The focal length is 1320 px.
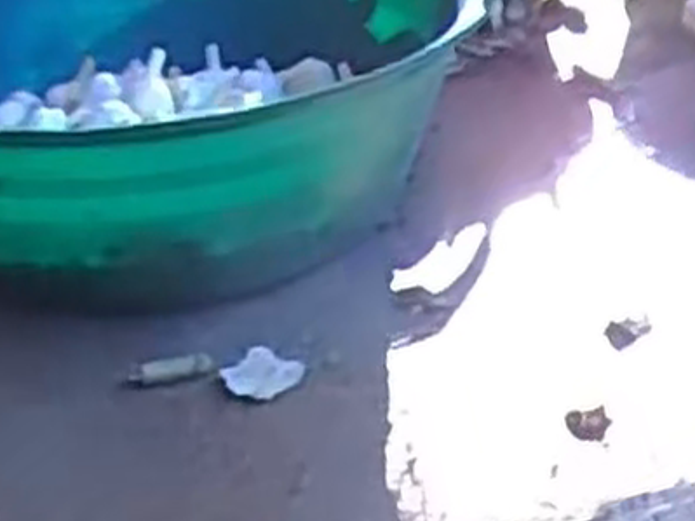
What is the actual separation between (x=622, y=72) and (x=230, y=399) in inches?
25.23

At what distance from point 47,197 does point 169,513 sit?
0.227 m

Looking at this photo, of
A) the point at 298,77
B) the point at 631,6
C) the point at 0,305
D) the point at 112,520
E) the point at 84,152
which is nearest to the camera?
the point at 112,520

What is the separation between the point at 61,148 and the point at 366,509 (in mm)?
283

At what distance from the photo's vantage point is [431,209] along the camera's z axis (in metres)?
1.084

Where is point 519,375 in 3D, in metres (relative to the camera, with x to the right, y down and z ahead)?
(0.118, 0.078, 0.902)

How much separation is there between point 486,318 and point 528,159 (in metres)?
0.288

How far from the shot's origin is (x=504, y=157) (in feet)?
3.853

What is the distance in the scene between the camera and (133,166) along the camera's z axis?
0.825 metres

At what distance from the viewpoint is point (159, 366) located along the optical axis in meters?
0.866

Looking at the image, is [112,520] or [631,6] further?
[631,6]

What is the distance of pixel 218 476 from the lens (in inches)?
30.21

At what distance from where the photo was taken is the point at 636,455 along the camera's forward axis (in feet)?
2.869

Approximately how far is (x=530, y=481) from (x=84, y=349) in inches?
12.57

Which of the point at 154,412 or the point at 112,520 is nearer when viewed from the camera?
the point at 112,520

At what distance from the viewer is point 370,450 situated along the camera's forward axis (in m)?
0.797

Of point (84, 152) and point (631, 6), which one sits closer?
point (84, 152)

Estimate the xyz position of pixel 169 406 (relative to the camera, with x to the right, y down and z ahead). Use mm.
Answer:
(-112, 93, 843)

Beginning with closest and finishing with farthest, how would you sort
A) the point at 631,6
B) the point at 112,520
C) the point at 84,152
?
the point at 112,520
the point at 84,152
the point at 631,6

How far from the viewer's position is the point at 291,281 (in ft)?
3.125

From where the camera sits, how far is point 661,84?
126.6cm

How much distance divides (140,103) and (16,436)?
1.191 ft

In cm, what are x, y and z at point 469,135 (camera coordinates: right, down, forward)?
(10.5, -10.8, 113.4)
